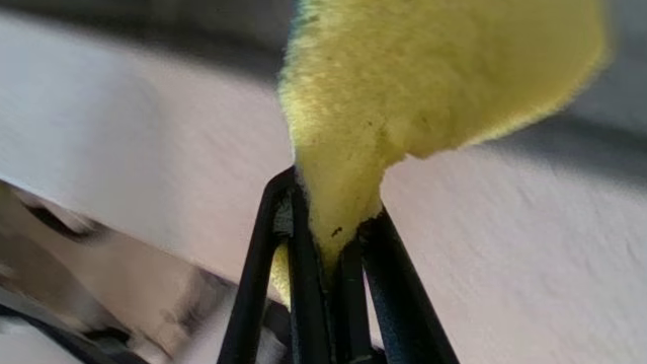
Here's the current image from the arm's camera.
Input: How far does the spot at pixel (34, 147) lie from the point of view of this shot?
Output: 379 mm
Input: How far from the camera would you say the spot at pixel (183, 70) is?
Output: 334 mm
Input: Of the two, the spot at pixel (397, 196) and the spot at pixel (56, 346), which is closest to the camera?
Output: The spot at pixel (397, 196)
